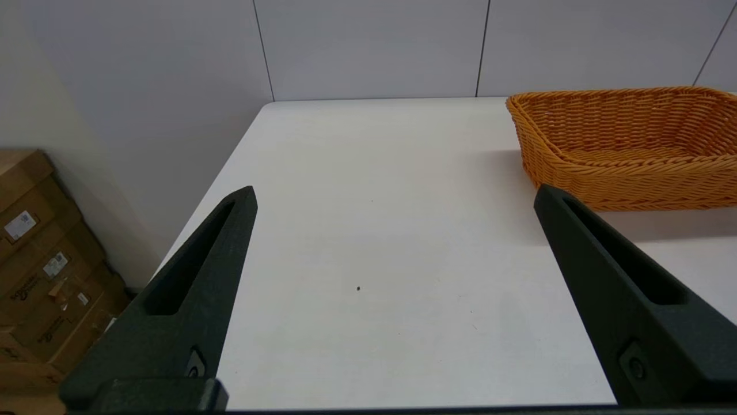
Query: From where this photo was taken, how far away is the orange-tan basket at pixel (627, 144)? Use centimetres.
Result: 54.2 cm.
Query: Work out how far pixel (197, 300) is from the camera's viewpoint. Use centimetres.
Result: 7.7 cm.
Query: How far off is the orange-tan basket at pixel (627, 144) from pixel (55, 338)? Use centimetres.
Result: 114.6 cm.
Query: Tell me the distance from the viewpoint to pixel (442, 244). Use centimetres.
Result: 41.2 cm.
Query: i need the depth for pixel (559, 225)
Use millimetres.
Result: 107 mm.
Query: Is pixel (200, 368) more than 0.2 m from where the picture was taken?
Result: No.
